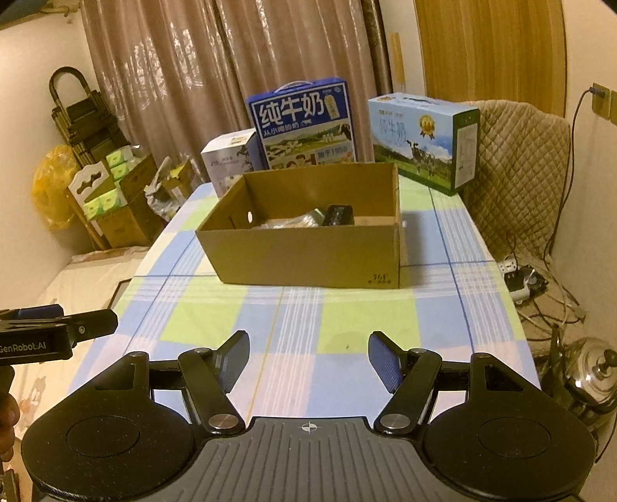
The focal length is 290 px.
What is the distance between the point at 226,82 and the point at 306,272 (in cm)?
145.7

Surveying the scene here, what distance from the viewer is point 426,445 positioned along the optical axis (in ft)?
0.149

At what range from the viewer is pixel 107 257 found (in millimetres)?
1305

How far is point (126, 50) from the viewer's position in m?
1.286

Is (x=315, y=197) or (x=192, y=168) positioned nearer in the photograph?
(x=315, y=197)

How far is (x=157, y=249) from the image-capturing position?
706 mm

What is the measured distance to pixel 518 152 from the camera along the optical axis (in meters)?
0.664

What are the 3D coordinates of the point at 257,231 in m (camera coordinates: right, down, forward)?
(-0.077, -0.030, 0.435)

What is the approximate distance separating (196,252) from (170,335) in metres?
0.240

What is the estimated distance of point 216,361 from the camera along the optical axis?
8.9cm

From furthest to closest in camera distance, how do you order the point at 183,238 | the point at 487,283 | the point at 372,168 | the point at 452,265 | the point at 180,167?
the point at 180,167 > the point at 183,238 > the point at 372,168 > the point at 452,265 > the point at 487,283

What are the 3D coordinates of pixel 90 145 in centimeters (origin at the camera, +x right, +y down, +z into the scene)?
(-145.1, -72.6, 146.2)

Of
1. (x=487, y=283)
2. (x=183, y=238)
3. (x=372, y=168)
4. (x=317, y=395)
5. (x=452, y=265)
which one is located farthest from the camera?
(x=183, y=238)

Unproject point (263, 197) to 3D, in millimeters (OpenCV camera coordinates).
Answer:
(-100, -122, 650)

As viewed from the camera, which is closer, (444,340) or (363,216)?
(444,340)

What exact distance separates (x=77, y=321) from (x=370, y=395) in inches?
12.70

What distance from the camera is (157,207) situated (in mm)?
1277

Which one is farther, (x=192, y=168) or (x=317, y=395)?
(x=192, y=168)

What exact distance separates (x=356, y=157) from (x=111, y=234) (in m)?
1.288

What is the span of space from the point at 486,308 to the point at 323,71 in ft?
4.799

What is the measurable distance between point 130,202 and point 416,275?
129.2 cm

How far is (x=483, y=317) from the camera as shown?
0.373 meters

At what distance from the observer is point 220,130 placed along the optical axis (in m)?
1.679
